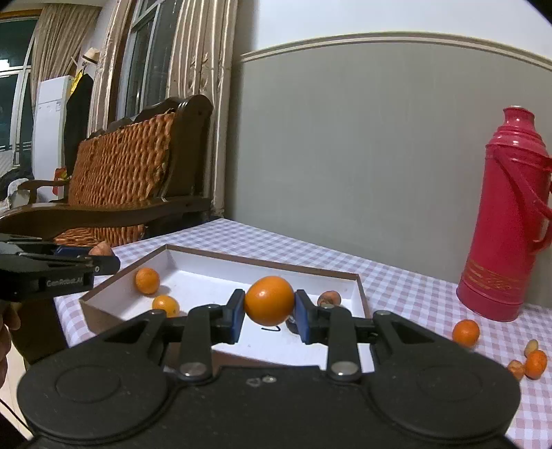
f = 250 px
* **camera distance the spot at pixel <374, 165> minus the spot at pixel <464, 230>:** 105 millimetres.
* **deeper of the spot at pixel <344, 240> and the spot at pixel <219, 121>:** The spot at pixel <219, 121>.
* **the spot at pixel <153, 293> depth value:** 349 millimetres.
